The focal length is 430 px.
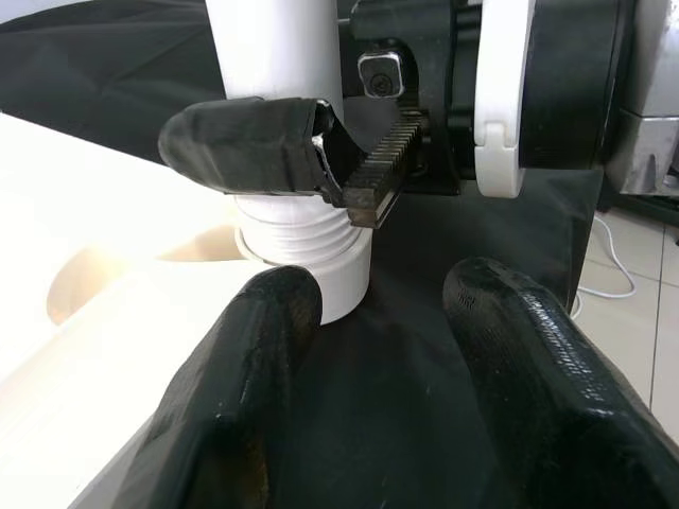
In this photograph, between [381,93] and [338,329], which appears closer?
[381,93]

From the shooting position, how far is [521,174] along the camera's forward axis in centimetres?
12.1

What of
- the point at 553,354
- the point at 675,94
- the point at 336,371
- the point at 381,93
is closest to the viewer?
the point at 553,354

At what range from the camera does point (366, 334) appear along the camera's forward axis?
0.582ft

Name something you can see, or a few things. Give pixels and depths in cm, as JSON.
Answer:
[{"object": "leg", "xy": [278, 53], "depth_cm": 11.6}]

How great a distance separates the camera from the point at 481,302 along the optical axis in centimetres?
8.0

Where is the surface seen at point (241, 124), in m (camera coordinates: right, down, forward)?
(-0.026, -0.034, 0.111)

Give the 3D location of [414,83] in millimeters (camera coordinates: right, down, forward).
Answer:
(20, -46, 115)

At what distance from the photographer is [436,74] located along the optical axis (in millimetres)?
107

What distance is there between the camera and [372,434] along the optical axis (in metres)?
0.147

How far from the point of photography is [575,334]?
0.212ft

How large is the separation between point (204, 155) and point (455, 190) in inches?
2.93

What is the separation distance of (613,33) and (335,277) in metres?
0.113

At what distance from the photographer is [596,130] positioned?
0.100 m

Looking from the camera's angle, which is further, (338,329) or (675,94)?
(338,329)

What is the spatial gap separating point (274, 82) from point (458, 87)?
0.166 ft

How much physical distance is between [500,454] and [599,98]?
8.0cm

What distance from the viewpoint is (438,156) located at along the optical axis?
119 millimetres
